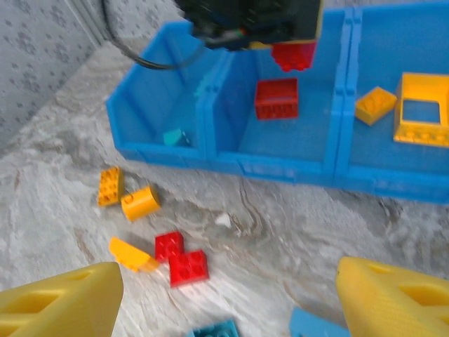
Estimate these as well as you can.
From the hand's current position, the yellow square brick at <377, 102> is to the right.
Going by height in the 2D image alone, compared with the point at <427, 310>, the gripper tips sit higher.
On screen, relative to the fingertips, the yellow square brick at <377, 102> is higher.
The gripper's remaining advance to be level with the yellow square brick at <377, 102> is 0.313 meters.
